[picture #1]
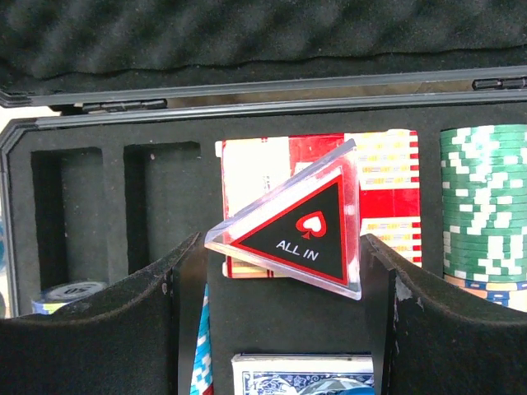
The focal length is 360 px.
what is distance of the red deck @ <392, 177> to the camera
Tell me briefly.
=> The red deck @ <392, 177> sits 15.7 centimetres from the camera.
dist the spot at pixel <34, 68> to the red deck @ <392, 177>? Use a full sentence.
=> The spot at pixel <34, 68> and the red deck @ <392, 177> sit about 18.8 centimetres from each other.
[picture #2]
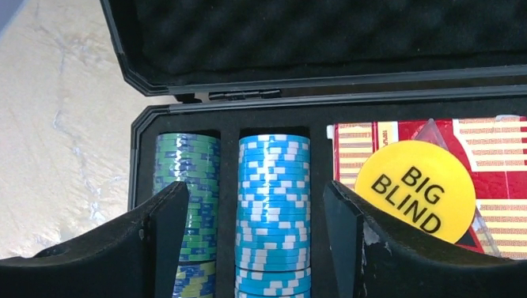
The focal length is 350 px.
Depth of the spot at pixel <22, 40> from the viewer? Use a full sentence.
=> The camera's distance to the spot at pixel <22, 40> comes out to 30.8 centimetres.
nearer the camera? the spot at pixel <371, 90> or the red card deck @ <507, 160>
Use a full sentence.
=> Looking at the spot at pixel <371, 90> and the red card deck @ <507, 160>, the camera sits closer to the red card deck @ <507, 160>.
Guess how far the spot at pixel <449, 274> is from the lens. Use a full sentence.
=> The distance from the camera to the spot at pixel <449, 274> is 5.3 centimetres.
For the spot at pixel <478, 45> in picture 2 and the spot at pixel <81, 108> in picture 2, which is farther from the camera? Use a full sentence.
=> Of the spot at pixel <478, 45> in picture 2 and the spot at pixel <81, 108> in picture 2, the one sitting further away is the spot at pixel <81, 108> in picture 2.
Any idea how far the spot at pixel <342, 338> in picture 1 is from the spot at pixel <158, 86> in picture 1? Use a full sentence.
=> The straight-line distance between the spot at pixel <342, 338> in picture 1 and the spot at pixel <158, 86> in picture 1 is 15.3 centimetres.
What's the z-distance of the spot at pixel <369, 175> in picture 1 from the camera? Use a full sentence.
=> The camera's distance to the spot at pixel <369, 175> in picture 1 comes out to 15.8 centimetres.
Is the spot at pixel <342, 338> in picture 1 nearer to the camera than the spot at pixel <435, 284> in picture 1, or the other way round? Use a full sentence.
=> Depth-wise, of the spot at pixel <435, 284> in picture 1 and the spot at pixel <342, 338> in picture 1, the nearer is the spot at pixel <435, 284> in picture 1.
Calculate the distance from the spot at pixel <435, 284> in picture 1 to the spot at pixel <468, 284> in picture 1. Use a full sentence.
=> distance from the spot at pixel <435, 284> in picture 1 to the spot at pixel <468, 284> in picture 1 is roughly 8.0 centimetres
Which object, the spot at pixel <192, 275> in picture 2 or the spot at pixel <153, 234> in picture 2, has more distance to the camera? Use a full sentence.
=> Comparing the spot at pixel <192, 275> in picture 2 with the spot at pixel <153, 234> in picture 2, the object at greater depth is the spot at pixel <192, 275> in picture 2.
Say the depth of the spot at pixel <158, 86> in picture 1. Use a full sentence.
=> The spot at pixel <158, 86> in picture 1 sits 18.0 centimetres from the camera.
